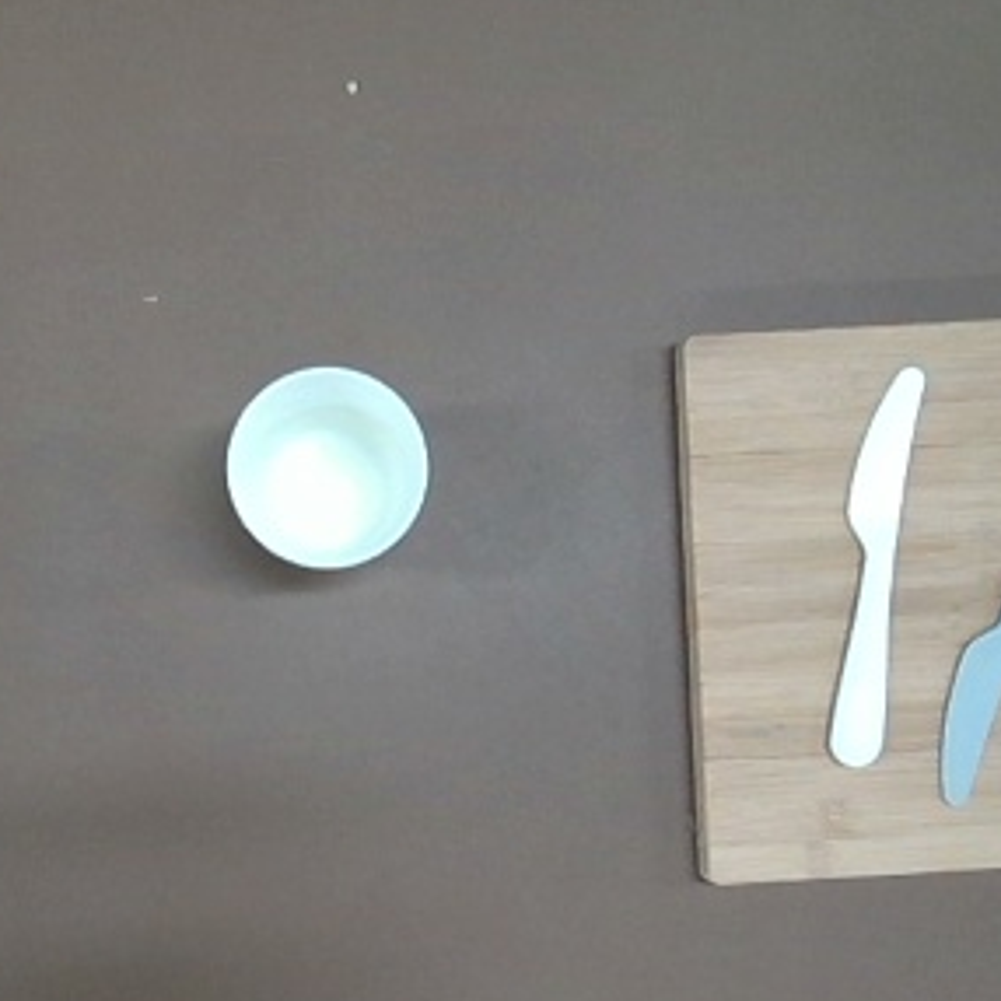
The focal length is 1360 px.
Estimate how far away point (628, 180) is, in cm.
59.1
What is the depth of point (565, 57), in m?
0.589
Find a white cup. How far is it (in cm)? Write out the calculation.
Location: (327, 453)
Opposite edges: (257, 397), (398, 538)
Size in pixels = sqrt((398 - 257)^2 + (538 - 397)^2) = 199 px
True size: about 8.1 cm
Distance = focal length * true size / size in pixels = 1360 * 8.1 / 199 = 55.4 cm
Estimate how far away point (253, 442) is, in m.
0.541
